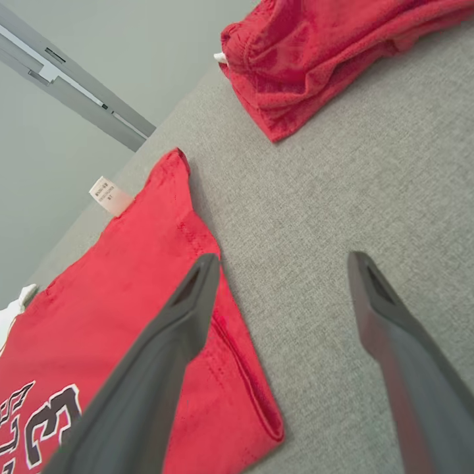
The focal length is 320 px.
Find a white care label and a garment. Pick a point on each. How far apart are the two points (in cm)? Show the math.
White care label: pixel (111, 198), depth ≈ 28.2 cm
Garment: pixel (85, 318), depth ≈ 26.5 cm
Difference in the image plane ≈ 10.2 cm
Depth difference = 28.2 − 26.5 = 1.7 cm
Distance = √(difference in the image plane² + depth difference²) = √(10.2² + 1.7²) = 10.3 cm
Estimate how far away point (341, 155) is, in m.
0.18
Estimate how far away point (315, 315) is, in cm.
15.1
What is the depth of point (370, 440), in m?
0.12
